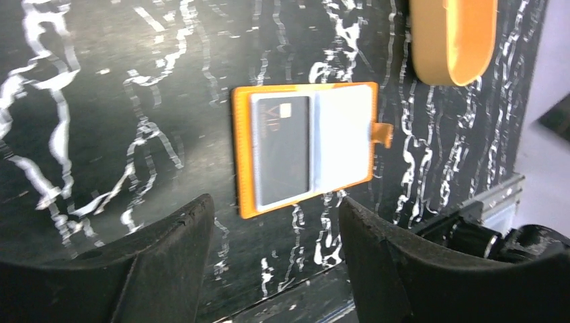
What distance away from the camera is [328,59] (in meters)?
0.26

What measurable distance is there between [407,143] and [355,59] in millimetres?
138

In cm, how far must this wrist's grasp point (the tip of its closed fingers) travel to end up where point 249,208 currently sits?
9.2

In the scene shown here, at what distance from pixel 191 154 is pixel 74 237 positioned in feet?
0.29

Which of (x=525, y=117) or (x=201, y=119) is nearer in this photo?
(x=201, y=119)

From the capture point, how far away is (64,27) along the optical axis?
0.15 metres

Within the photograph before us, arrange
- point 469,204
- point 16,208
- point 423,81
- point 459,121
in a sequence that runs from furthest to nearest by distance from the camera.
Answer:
1. point 469,204
2. point 459,121
3. point 423,81
4. point 16,208

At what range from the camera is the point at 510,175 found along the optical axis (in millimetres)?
589

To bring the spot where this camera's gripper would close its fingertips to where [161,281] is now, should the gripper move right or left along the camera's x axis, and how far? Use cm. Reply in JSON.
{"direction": "left", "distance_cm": 3.1}

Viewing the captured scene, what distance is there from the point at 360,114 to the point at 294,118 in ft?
0.26

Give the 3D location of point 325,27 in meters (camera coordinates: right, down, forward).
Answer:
(0.039, -0.117, 0.248)

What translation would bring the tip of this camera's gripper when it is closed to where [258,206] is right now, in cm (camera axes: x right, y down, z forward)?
(-1.5, 1.6, 8.7)

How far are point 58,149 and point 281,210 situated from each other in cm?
17.1

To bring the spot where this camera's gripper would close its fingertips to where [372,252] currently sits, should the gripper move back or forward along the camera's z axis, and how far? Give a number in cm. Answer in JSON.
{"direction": "back", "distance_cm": 5.6}

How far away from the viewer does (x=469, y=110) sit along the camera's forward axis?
42.6 cm

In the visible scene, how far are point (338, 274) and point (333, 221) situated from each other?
0.07 meters

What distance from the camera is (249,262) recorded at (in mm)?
257

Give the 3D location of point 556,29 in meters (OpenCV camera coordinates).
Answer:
(0.499, -0.243, 0.519)

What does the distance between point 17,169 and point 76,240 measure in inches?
2.05

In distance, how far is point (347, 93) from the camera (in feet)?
0.87

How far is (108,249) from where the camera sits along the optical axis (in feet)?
0.25

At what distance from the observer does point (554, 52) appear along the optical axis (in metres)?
0.53

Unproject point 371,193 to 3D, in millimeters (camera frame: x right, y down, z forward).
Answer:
(106, 34, 335)

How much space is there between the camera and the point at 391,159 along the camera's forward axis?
13.49 inches

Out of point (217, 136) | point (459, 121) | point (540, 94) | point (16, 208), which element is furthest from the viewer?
point (540, 94)

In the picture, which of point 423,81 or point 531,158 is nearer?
point 423,81

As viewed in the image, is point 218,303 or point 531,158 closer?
point 218,303
